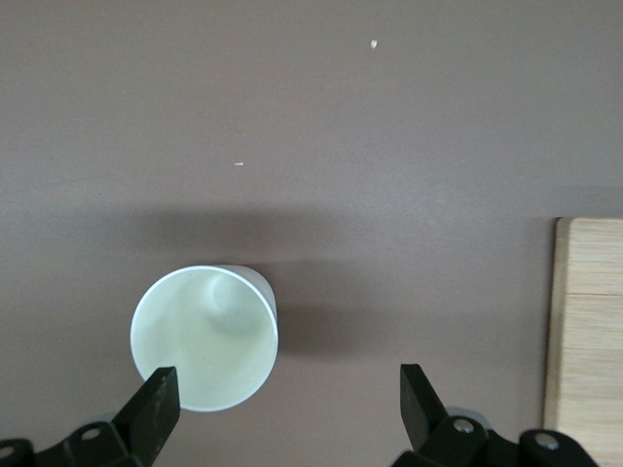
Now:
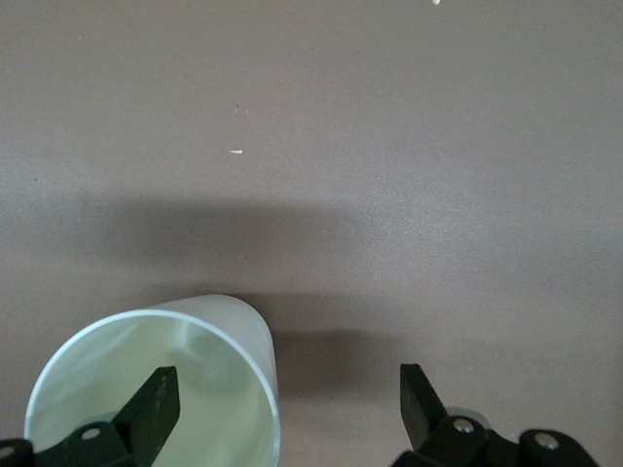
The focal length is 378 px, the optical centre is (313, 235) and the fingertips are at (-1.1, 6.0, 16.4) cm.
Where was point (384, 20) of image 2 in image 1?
[338, 62]
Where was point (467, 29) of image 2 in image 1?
[398, 63]
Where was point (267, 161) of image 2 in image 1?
[262, 169]
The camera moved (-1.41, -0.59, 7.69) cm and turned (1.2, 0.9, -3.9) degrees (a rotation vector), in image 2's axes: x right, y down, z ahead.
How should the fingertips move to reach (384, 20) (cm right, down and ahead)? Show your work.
In image 1: (338, 62)
Lens distortion: small
With the camera's turn undone = (338, 62) rotated by (-1.2, -0.9, 3.9) degrees = (343, 74)
Parallax in y = 74 - 20 = 54 px
Pixels from centre = 74 - 235 = -161 px
Depth = (focal length × move down - pixels from centre × move ahead) / parallax = (378 × (-0.59) - (-161) × 7.69) / 54 = (-223.02 - (-1238.09)) / 54 = 1015.07 / 54 = 18.8 cm
Right of the camera = (x - centre x) × depth / focal length = (384 - 313) × 18.8 / 378 = 3.5 cm
Down from the camera = (y - centre y) × depth / focal length = (20 - 235) × 18.8 / 378 = -10.7 cm
Offset = (right, down, depth) - fingertips = (3.5, -10.7, 18.8) - (-1.1, 6.0, 16.4) = (4.6, -16.7, 2.4) cm
Is that point where the fingertips would close? no
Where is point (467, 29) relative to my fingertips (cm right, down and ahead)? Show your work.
In image 1: (398, 63)
Lens distortion: small
With the camera's turn undone = (398, 63) rotated by (-1.2, -0.9, 3.9) degrees = (402, 79)
Parallax in x = 402 - 467 = -65 px
Pixels from centre = 402 - 313 = 89 px
Depth = (focal length × move right - pixels from centre × move ahead) / parallax = (378 × (-1.41) - 89 × 7.69) / (-65) = (-532.98 - 684.41) / (-65) = -1217.39 / (-65) = 18.7 cm
Right of the camera ≈ 7.8 cm
Down from the camera ≈ -10.3 cm
Offset = (right, down, depth) - fingertips = (7.8, -10.3, 18.7) - (-1.1, 6.0, 16.4) = (8.9, -16.3, 2.3) cm
Is that point where the fingertips would close? no
